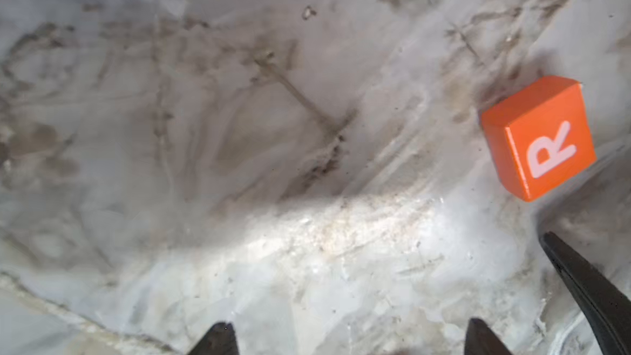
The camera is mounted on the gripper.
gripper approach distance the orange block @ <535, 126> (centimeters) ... 4.4
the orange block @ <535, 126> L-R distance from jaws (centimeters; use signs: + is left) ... -6.0
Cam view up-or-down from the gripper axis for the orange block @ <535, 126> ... up
